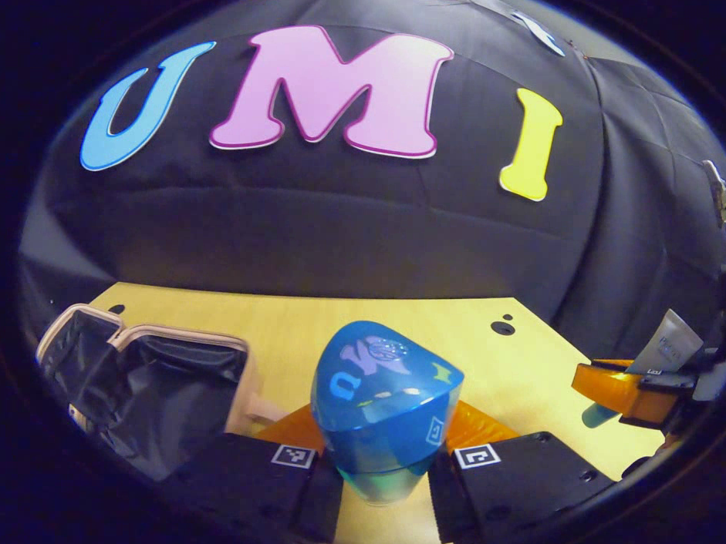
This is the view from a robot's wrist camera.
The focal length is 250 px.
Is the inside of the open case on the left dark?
Yes, it's dark inside.

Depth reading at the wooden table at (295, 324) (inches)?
17.2

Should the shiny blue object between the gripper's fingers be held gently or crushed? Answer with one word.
Gently

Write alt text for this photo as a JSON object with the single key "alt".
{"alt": "A gripper holds a shiny blue object above a light wooden table, with an open case to the left and colorful letters on a dark cloth behind."}

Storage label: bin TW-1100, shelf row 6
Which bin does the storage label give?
The label gives bin TW-1100.

